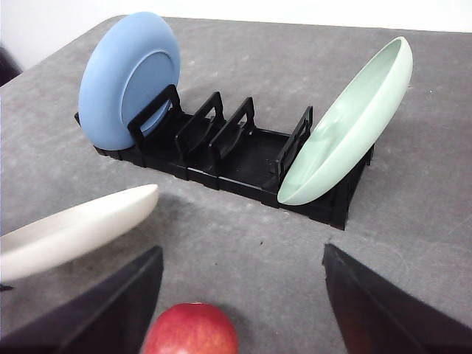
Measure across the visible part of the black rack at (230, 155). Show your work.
Actual size ≈ 12.9 cm
Edges: (222, 189), (250, 97)
Size in pixels = √((250 − 222)² + (189 − 97)²) = 96 px
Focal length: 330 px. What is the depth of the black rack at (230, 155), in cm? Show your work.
Distance from the camera = focal length × actual size ÷ size in pixels = 330 × 12.9 ÷ 96 = 44.3 cm
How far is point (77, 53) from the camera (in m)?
0.84
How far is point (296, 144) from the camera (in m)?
0.41
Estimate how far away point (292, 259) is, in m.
0.36
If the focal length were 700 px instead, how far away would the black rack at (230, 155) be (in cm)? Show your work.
Distance from the camera = focal length × actual size ÷ size in pixels = 700 × 12.9 ÷ 96 = 94.1 cm
